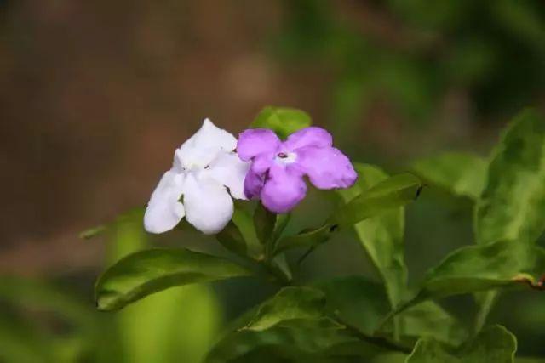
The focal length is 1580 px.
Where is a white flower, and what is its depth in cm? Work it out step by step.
Pixel: (199, 184)
Edge pixels: (162, 232), (233, 136)
Apparent span = sqrt((233 - 162)^2 + (232 - 136)^2) = 119 px
Real span ≈ 3.9 cm
Distance = focal length * real span / apparent span = 1580 * 3.9 / 119 = 51.8 cm
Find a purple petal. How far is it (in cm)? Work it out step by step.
Pixel: (326, 167)
Edge pixels: (297, 155), (355, 179)
Apparent span = sqrt((355 - 297)^2 + (179 - 155)^2) = 63 px
Real span ≈ 2.0 cm
Distance = focal length * real span / apparent span = 1580 * 2.0 / 63 = 50.2 cm
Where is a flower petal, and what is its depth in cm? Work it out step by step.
Pixel: (165, 204)
Edge pixels: (156, 232), (175, 173)
Apparent span = sqrt((175 - 156)^2 + (232 - 173)^2) = 62 px
Real span ≈ 2.0 cm
Distance = focal length * real span / apparent span = 1580 * 2.0 / 62 = 51.0 cm
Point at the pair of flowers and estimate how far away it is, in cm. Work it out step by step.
Pixel: (243, 175)
Edge pixels: (151, 197), (341, 153)
Apparent span = sqrt((341 - 151)^2 + (197 - 153)^2) = 195 px
Real span ≈ 6.3 cm
Distance = focal length * real span / apparent span = 1580 * 6.3 / 195 = 51.0 cm
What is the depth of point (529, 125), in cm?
58.3
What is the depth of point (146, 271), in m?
0.521
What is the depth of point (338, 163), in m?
0.504
